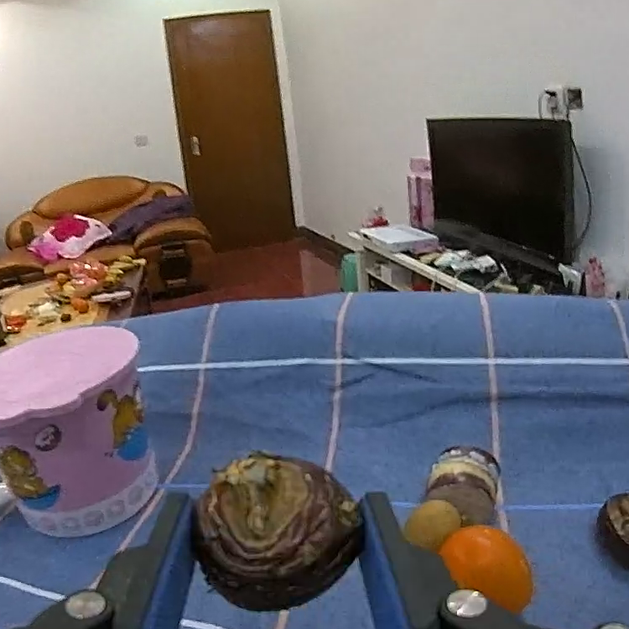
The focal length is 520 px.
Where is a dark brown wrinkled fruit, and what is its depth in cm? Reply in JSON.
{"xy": [278, 532], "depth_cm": 10.2}
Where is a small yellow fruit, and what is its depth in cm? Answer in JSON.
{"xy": [431, 522], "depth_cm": 19.7}
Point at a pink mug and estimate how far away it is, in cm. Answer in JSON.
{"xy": [59, 408], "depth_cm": 20.6}
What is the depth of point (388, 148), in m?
2.560
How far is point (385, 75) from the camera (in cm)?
237.0
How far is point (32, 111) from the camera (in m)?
3.384
